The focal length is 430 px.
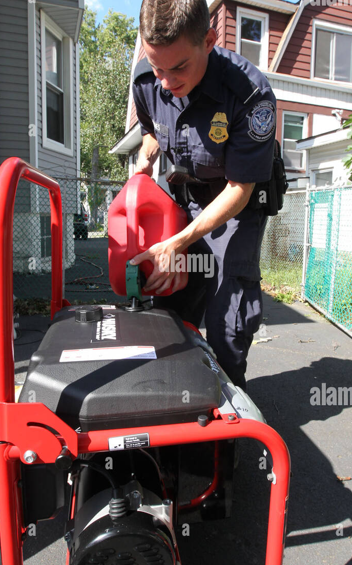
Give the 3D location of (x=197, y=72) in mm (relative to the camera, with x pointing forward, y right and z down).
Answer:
(1640, 83, -800)

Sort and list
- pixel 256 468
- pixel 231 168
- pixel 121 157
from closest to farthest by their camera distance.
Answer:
pixel 231 168 < pixel 256 468 < pixel 121 157

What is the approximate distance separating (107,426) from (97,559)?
0.34 metres

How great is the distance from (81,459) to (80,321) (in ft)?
1.61

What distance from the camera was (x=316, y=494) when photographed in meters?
2.00

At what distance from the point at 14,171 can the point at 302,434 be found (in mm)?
2212

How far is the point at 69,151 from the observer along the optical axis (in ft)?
27.7

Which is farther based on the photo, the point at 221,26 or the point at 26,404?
the point at 221,26

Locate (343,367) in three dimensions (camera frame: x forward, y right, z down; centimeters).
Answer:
(363, 144, 73)

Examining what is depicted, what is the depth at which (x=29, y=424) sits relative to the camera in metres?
1.01

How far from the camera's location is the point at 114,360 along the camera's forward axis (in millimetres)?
1217

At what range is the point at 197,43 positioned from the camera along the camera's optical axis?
1507 millimetres

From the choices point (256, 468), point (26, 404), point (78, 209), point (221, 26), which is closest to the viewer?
point (26, 404)

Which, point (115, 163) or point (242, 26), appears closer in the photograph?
point (242, 26)

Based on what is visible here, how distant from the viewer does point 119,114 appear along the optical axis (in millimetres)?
28401

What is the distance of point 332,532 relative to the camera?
1769mm

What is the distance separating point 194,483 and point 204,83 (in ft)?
5.07

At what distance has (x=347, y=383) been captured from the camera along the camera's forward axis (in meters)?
3.27

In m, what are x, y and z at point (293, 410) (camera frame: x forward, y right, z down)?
(2.83, 0.79, 0.86)

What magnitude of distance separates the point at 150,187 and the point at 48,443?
3.40 feet

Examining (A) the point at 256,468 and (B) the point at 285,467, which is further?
(A) the point at 256,468

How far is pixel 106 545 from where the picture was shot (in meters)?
1.07

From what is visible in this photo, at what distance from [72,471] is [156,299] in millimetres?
1165
